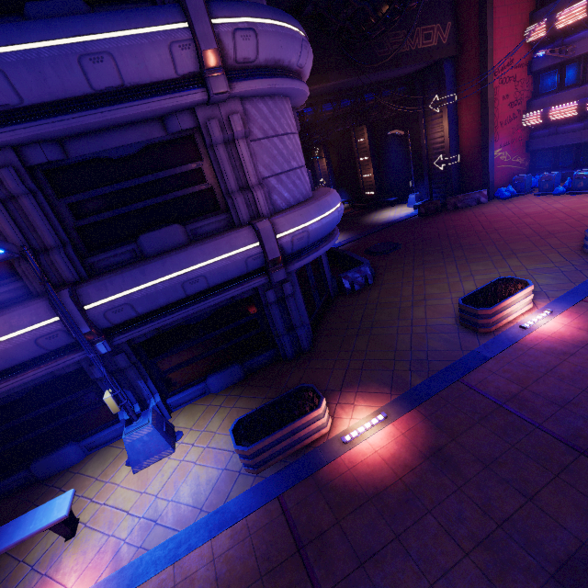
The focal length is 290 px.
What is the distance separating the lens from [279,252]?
798 cm

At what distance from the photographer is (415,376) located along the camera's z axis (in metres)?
7.80

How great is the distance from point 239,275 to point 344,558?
20.5 feet

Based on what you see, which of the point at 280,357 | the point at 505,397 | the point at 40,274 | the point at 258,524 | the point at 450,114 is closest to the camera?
the point at 258,524

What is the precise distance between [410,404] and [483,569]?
3103mm

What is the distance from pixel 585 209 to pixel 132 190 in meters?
20.0

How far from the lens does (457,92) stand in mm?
19734

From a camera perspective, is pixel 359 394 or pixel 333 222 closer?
pixel 359 394

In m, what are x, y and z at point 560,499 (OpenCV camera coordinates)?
(4.22, 3.25, 4.65)

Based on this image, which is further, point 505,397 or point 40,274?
point 505,397

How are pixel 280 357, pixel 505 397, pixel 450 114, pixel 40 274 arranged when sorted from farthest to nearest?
pixel 450 114 → pixel 280 357 → pixel 505 397 → pixel 40 274

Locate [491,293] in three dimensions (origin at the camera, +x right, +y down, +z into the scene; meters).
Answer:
(5.85, -0.01, 8.69)

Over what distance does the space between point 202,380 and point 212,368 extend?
47 centimetres

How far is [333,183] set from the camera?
3659 centimetres

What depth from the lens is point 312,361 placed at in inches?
377

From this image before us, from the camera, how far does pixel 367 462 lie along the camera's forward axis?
6.04 m

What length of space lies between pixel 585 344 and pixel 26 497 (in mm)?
14747

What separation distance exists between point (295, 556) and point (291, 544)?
0.19 m

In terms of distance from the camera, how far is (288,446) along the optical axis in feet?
21.5

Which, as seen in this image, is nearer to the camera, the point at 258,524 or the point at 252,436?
the point at 258,524

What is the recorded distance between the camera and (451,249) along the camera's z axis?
14688mm

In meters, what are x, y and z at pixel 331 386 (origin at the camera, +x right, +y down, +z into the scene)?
(1.05, 2.61, 8.31)

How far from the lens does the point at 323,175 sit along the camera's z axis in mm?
37438
